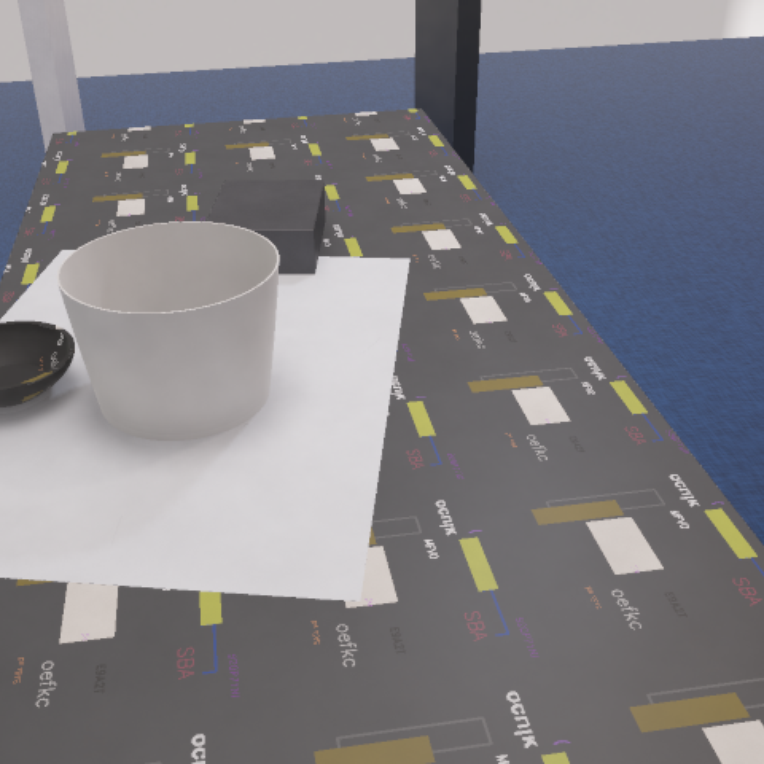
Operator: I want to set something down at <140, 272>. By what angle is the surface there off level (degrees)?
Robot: 83°
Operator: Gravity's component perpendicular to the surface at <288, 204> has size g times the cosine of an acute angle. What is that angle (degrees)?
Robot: 0°
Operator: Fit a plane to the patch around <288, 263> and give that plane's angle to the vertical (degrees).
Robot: 0°
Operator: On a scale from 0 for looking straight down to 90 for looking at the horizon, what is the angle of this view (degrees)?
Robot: 59°
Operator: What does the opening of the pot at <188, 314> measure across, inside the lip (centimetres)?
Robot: 15.2 centimeters
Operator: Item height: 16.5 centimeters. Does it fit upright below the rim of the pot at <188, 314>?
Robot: no
